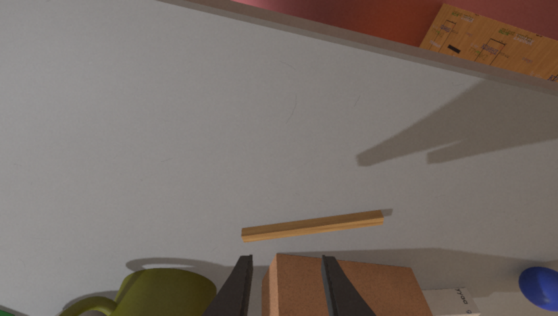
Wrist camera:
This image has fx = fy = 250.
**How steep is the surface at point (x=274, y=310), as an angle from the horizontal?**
Around 90 deg

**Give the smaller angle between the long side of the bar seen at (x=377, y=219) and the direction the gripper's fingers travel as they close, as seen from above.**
Around 9 deg

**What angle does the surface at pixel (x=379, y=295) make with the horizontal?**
Around 90 deg

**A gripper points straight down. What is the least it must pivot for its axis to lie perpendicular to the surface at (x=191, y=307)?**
Around 89 deg

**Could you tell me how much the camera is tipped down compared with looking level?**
Around 50 deg

